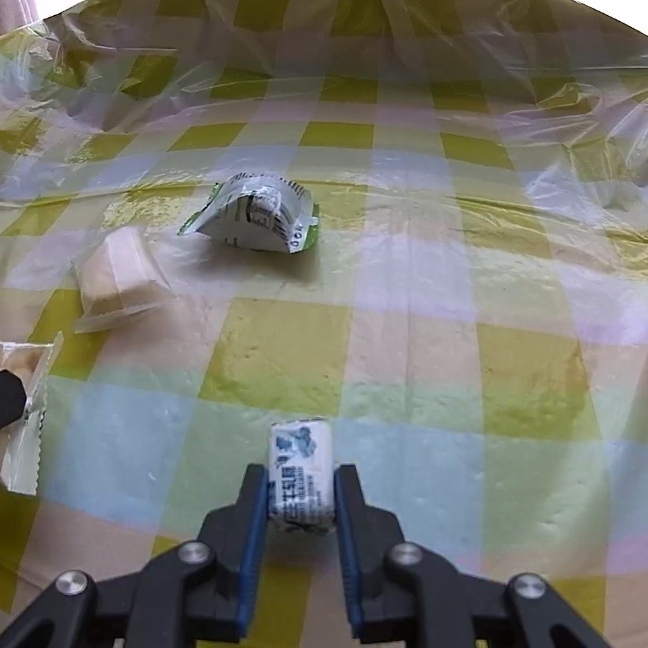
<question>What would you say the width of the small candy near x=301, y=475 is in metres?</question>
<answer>0.019m</answer>
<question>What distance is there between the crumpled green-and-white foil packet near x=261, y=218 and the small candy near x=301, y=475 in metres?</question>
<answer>0.128m</answer>
